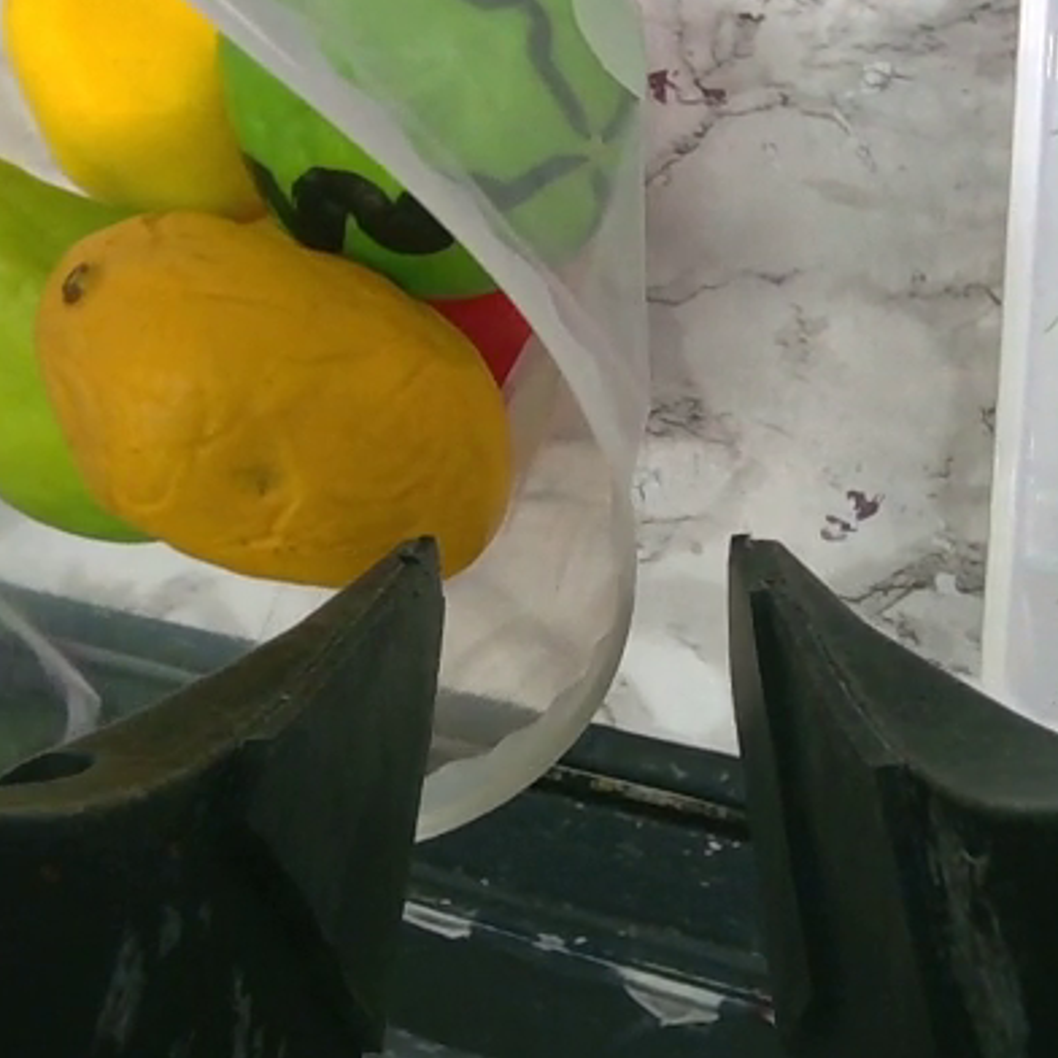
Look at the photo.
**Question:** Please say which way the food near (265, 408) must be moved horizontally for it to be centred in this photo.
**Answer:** right

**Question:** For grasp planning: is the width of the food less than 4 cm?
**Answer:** no

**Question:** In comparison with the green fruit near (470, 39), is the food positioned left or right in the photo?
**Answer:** left

